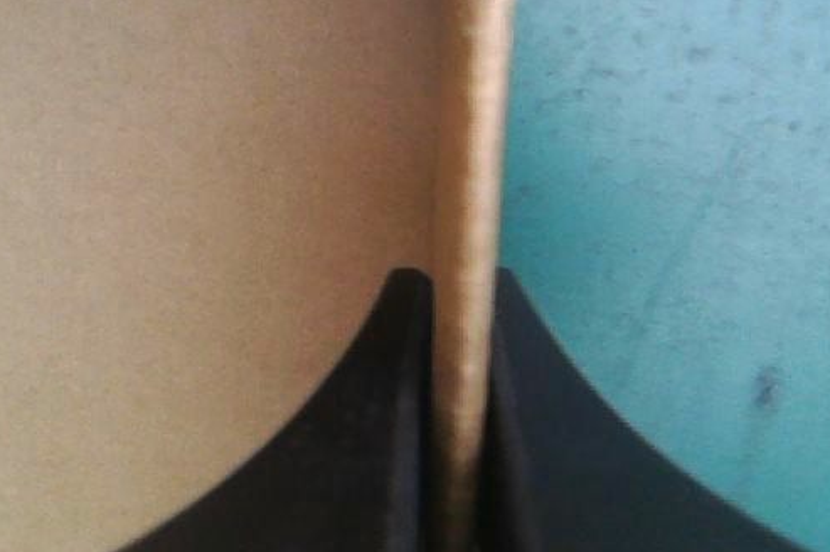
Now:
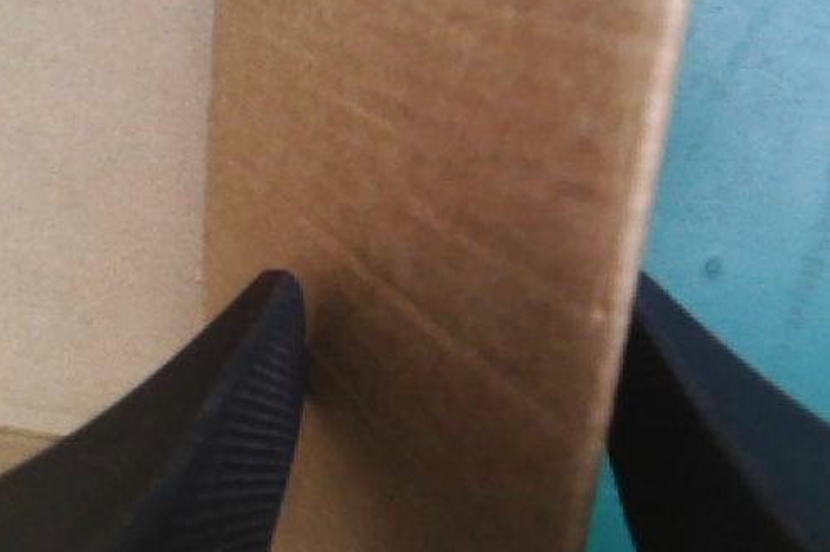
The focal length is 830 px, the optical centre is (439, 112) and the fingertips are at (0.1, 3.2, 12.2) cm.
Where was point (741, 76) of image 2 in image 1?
[659, 315]
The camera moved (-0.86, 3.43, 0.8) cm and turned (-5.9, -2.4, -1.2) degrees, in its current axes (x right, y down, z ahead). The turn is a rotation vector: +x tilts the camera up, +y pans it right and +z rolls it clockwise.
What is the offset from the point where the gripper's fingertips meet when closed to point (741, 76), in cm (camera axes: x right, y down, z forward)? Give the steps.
Same point in image 1: (659, 315)
Lens distortion: small
With the camera's turn undone = (659, 315) rotated by (5.9, 2.4, 1.2) degrees = (688, 233)
Parallax in y = 233 - 76 = 157 px
Pixels from centre = 233 - 112 = 121 px
Depth = (focal length · move down - pixels from centre · move ahead) / parallax = (830 · 3.43 - 121 · 0.8) / 157 = (2846.9 - 96.8) / 157 = 2750.1 / 157 = 17.5 cm
Right of the camera = (x - centre x) · depth / focal length = (741 - 439) · 17.5 / 830 = 6.4 cm
Down from the camera = (y - centre y) · depth / focal length = (76 - 112) · 17.5 / 830 = -0.8 cm
Offset = (right, down, depth) - fingertips = (6.4, -0.8, 17.5) - (0.1, 3.2, 12.2) = (6.3, -4.0, 5.3) cm
Between the fingers? no
